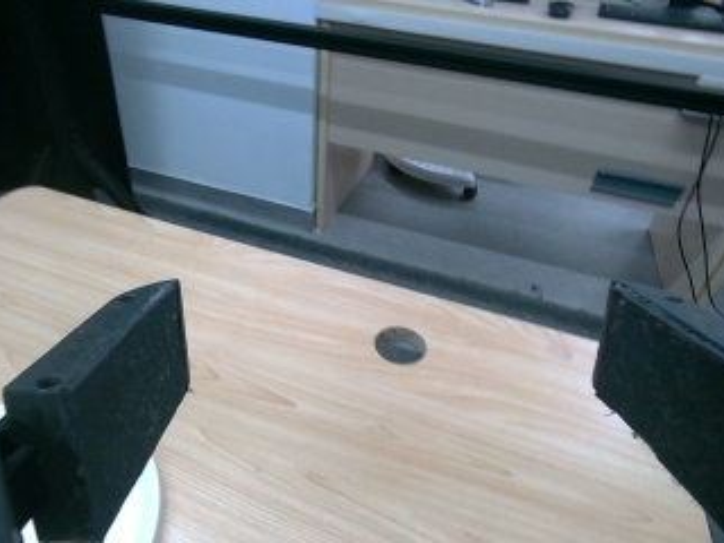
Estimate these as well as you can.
depth from camera for point x=410, y=136
[mm]
Answer: 1416 mm
Point x=670, y=136: how much farther than point x=311, y=460? [mm]
Answer: 829 mm
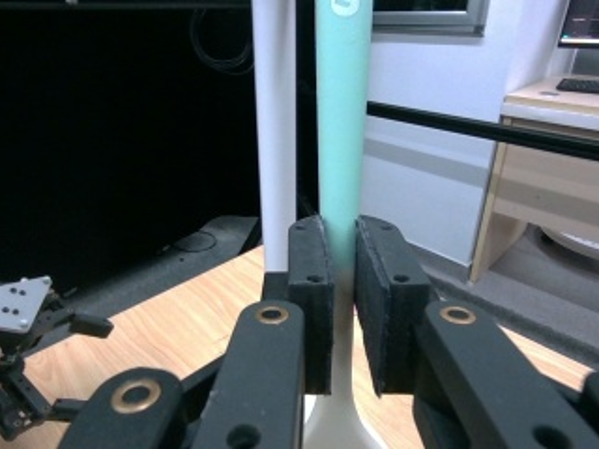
depth from camera for point x=583, y=126
[mm]
Answer: 1130 mm
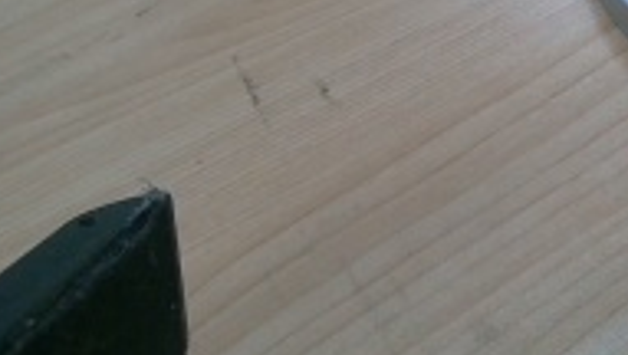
depth from camera for point x=484, y=277
[mm]
Answer: 176 mm
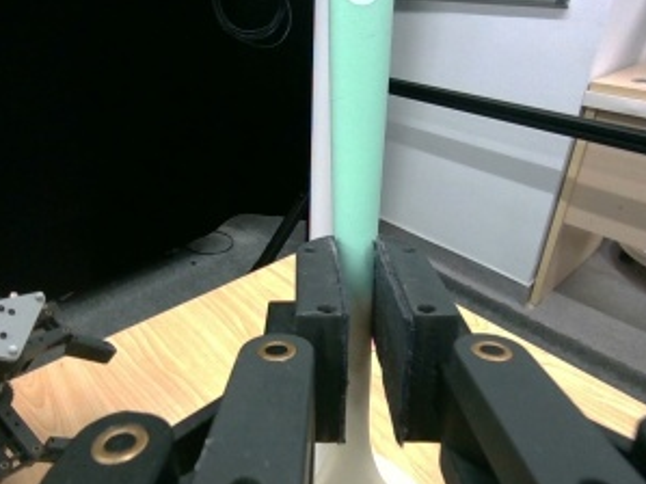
depth from camera for point x=344, y=173
[mm]
Answer: 92 mm
